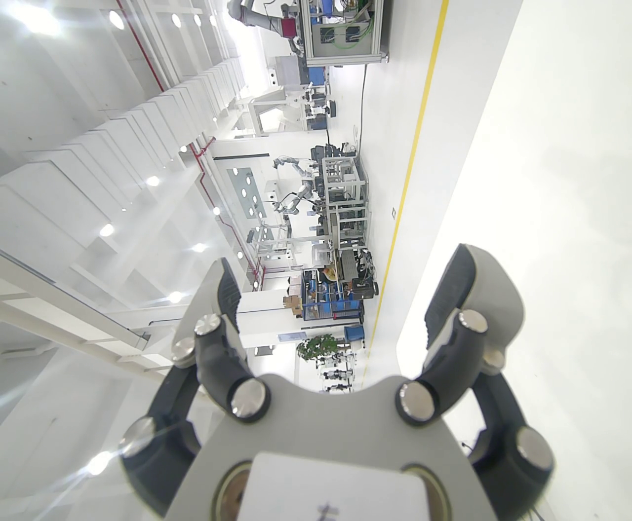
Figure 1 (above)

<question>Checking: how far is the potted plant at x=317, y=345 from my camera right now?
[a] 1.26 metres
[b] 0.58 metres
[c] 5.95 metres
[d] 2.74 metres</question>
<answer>c</answer>
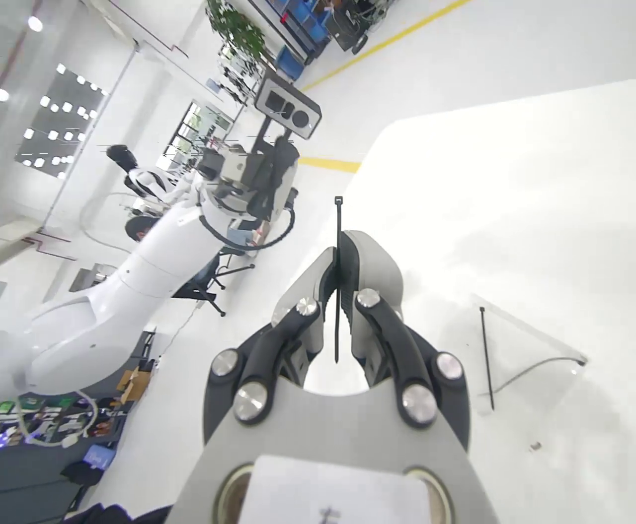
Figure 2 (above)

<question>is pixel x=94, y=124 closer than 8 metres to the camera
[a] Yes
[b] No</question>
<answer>a</answer>
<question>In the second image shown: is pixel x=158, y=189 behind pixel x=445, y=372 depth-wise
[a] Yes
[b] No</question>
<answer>a</answer>
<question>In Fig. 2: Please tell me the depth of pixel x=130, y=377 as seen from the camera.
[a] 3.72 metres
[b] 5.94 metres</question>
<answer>a</answer>
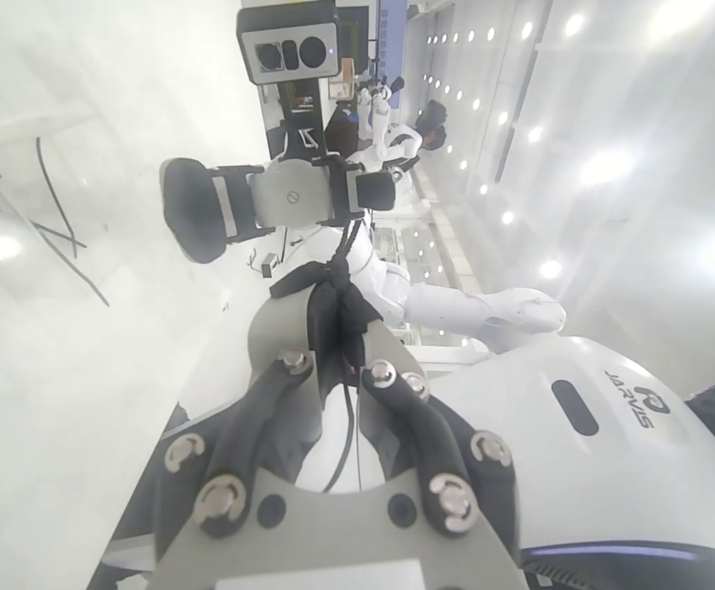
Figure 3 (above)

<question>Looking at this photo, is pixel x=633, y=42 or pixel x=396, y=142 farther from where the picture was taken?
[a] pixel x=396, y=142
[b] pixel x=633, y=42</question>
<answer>b</answer>
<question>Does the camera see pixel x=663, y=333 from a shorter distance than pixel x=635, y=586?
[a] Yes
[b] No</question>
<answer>b</answer>
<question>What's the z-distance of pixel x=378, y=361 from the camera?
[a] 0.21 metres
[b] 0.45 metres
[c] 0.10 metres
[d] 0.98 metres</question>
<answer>c</answer>
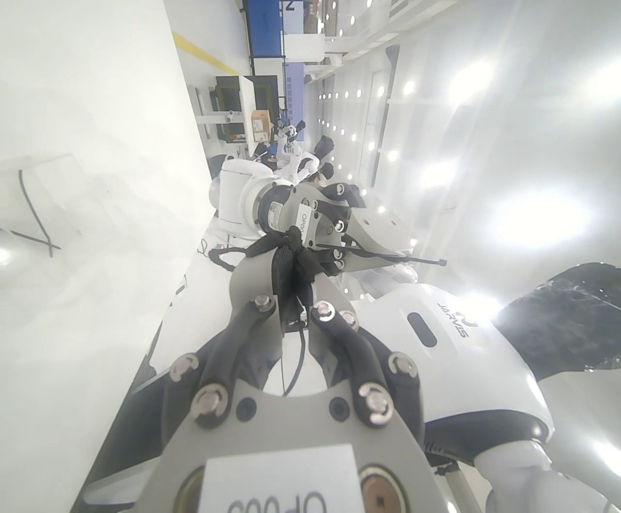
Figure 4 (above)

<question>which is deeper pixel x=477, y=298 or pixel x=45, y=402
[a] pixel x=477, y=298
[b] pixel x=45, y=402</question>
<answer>a</answer>
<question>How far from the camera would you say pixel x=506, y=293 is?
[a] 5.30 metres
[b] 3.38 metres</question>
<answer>b</answer>
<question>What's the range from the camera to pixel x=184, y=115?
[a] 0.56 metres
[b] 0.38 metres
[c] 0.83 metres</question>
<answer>a</answer>
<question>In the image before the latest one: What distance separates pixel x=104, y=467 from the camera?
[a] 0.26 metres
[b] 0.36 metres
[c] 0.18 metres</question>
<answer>a</answer>
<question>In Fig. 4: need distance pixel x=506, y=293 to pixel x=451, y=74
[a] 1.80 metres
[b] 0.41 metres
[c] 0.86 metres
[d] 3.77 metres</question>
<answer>d</answer>
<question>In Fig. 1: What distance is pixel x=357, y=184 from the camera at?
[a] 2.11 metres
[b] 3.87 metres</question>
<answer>b</answer>
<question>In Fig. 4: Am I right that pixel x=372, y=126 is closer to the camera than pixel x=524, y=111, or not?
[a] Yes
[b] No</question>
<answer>b</answer>
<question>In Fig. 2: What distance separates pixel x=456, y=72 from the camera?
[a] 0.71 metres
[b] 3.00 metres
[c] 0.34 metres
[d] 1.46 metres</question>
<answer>d</answer>
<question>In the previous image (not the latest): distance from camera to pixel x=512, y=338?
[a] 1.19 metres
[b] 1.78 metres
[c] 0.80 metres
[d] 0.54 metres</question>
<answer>d</answer>
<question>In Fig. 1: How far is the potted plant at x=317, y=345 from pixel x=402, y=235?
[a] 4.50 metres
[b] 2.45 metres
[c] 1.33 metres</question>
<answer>a</answer>
